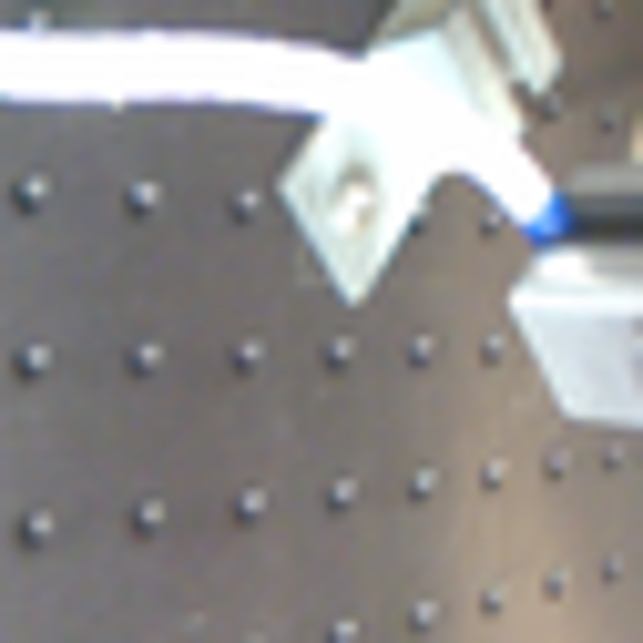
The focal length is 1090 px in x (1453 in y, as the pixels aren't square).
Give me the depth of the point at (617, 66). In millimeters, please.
315 millimeters
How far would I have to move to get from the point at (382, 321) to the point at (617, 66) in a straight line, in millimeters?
109 millimeters
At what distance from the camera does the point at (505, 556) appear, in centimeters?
28.4 centimeters
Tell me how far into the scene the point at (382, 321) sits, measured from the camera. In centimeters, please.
26.0 centimeters
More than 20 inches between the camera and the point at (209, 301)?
no
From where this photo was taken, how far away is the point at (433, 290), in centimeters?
27.0 centimeters
